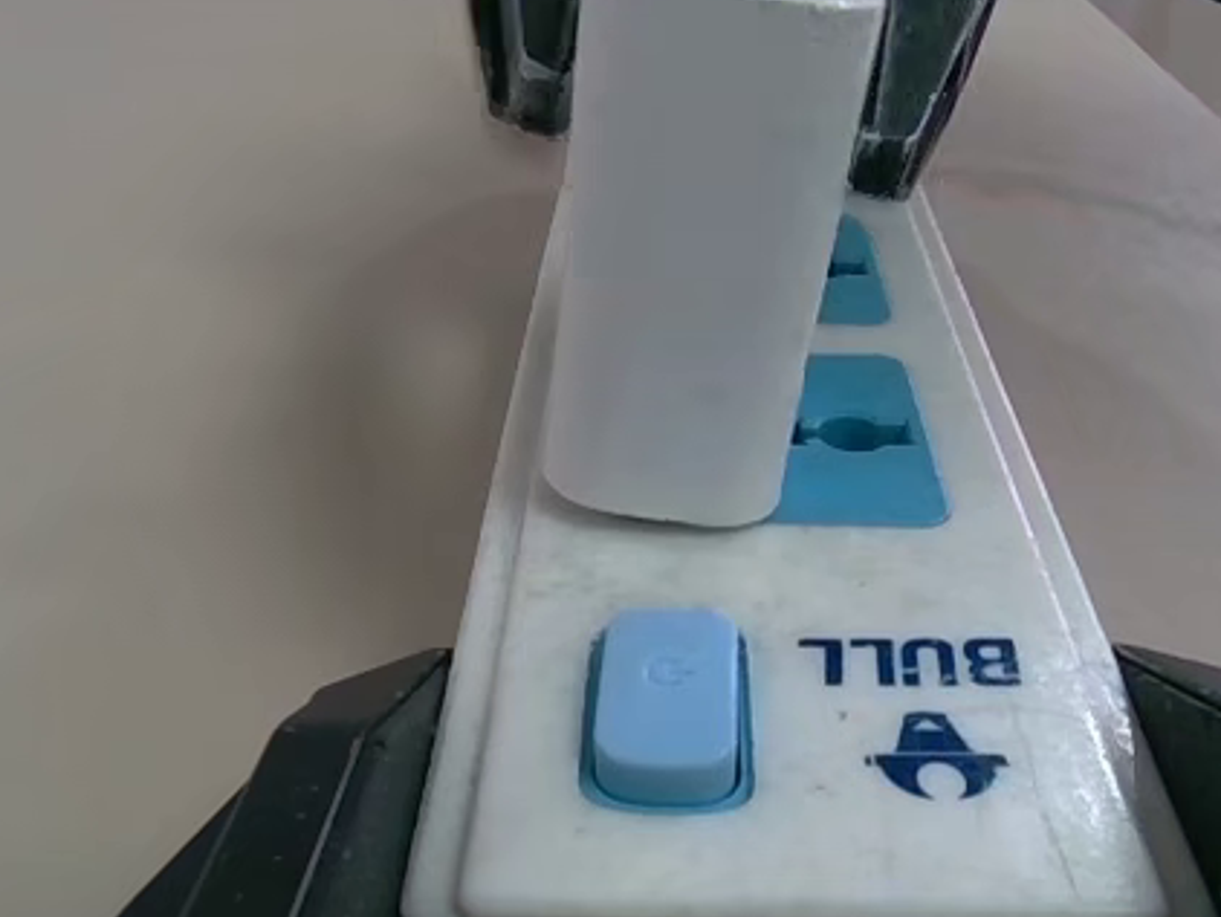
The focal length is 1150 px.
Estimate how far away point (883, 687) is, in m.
0.096
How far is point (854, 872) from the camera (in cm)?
8.1
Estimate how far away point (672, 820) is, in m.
0.085
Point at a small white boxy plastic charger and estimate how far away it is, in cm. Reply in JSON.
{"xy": [797, 846], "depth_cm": 8.3}
